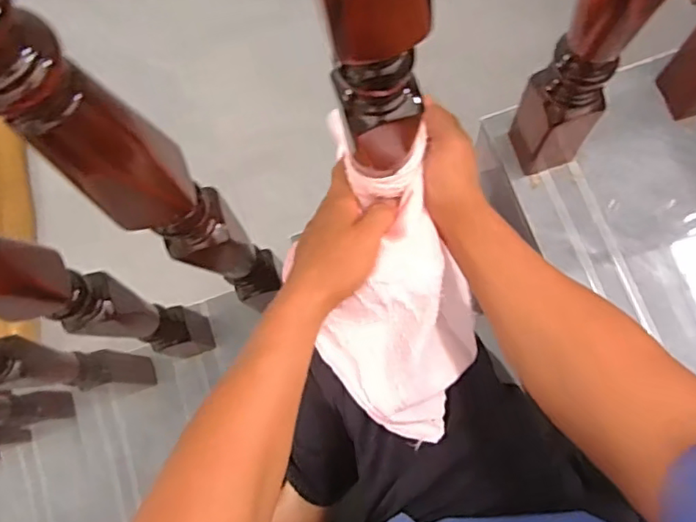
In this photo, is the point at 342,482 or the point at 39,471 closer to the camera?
the point at 342,482

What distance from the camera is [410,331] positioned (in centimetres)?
51.2

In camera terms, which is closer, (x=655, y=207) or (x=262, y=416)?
(x=262, y=416)

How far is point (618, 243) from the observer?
0.574 m

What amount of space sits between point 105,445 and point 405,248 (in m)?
0.855

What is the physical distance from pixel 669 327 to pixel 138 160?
0.498 meters

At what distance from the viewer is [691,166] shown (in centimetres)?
59.1

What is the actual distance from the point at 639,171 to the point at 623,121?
0.193 feet

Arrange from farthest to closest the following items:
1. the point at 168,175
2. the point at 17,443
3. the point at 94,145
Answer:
1. the point at 17,443
2. the point at 168,175
3. the point at 94,145

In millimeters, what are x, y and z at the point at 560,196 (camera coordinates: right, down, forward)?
(220, -67, 592)

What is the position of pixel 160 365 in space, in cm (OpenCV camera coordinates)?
(-35.1, 19.6, 112.4)

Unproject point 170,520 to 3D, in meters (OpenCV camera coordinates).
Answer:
(-0.109, 0.161, 0.370)

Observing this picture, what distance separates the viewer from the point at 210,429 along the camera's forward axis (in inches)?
15.78

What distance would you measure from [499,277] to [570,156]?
0.711ft

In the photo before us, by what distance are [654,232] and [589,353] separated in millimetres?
236

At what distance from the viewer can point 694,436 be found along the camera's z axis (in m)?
0.364

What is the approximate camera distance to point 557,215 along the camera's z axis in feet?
1.931

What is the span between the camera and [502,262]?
1.512ft

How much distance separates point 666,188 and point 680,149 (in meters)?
0.051

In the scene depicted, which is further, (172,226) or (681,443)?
(172,226)

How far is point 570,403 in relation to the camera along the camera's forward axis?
0.417 meters

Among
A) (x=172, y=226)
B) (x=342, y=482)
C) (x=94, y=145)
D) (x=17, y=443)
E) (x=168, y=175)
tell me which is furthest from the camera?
(x=17, y=443)

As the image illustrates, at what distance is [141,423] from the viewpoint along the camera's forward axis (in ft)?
3.507
